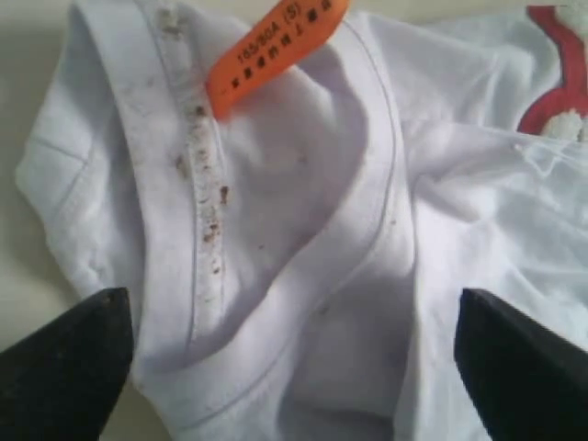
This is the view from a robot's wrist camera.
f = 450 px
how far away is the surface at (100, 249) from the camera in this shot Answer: 135 mm
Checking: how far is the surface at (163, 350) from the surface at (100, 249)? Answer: 35 mm
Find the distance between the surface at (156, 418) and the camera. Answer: 144 mm
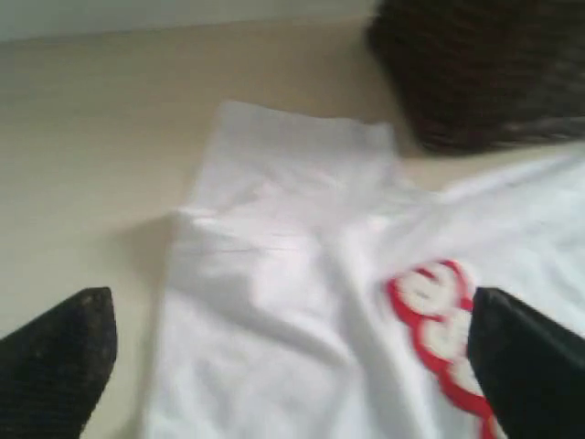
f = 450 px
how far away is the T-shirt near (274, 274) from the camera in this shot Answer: 336 mm
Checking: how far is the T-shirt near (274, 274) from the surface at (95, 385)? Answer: 231 mm
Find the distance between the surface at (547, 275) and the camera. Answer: 357 mm
